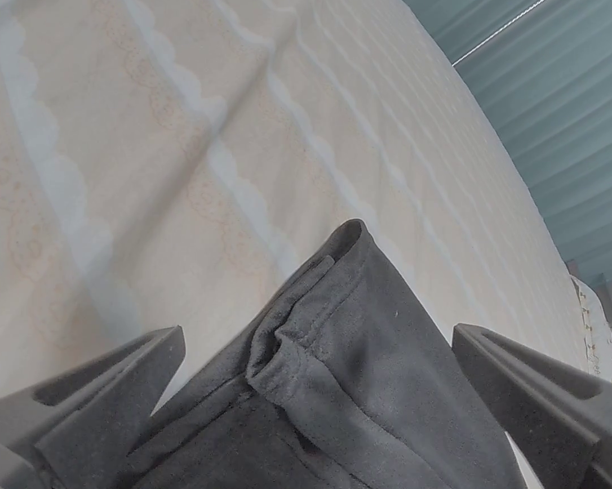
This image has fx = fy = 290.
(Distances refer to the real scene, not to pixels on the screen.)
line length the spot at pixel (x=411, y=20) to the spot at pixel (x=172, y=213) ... 1.007 m.
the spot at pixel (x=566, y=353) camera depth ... 0.520 m.
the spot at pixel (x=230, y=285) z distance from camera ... 0.125 m.
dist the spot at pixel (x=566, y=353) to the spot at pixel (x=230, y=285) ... 0.777 m.
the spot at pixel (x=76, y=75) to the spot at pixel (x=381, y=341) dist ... 0.202 m.
